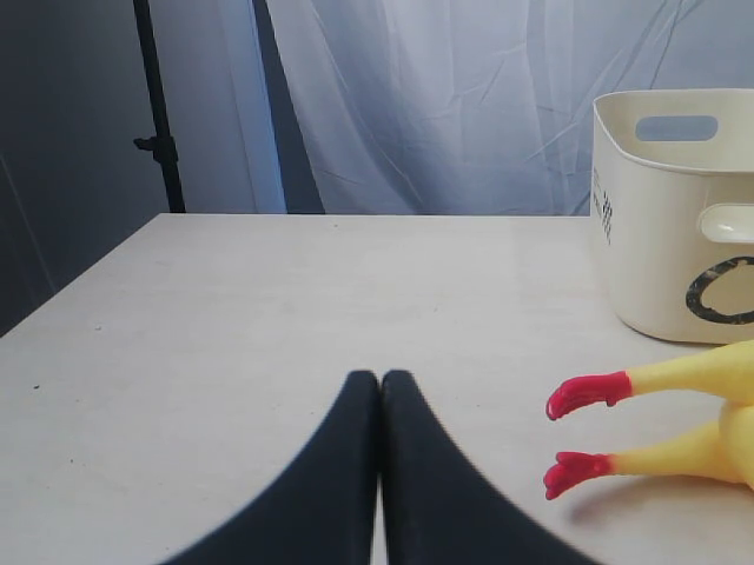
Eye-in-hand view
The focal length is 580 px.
Input: From the tips of the fingers, how far is it to the yellow rubber chicken at 715,450? (in cm) Leave out the unit.
Output: 27.8
